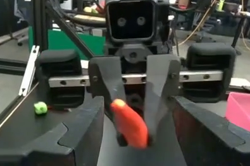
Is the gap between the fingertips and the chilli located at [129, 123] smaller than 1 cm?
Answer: no
